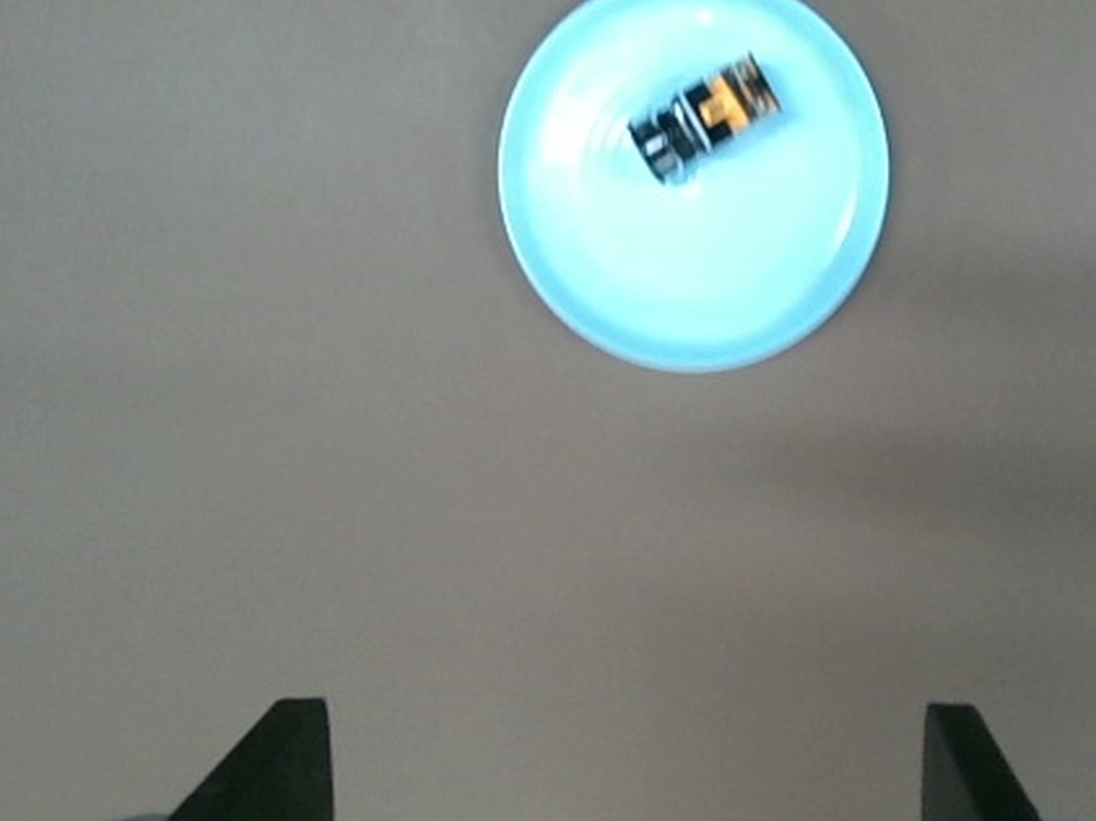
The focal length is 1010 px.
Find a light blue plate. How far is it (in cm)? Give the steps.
Location: (710, 274)
Endpoints: (499, 170), (886, 170)
Span in pixels = 886 - 499 = 387 px
Real span ≈ 18.4 cm
Depth = focal length · real span / span in pixels = 1010 · 18.4 / 387 = 48.0 cm
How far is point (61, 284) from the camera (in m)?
0.518
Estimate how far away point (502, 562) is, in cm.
53.6
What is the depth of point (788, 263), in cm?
49.2
